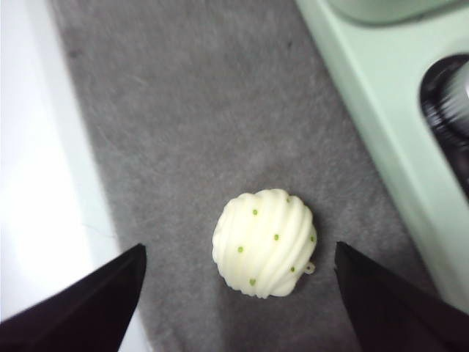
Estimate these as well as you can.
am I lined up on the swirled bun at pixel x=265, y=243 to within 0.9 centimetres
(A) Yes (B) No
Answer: B
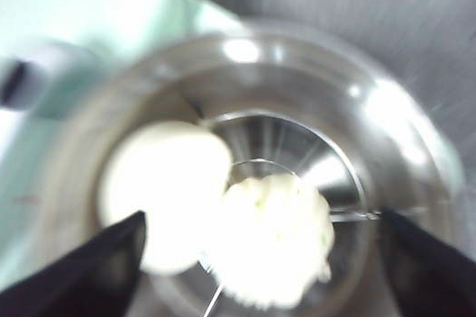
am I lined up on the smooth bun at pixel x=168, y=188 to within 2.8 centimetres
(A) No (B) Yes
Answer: A
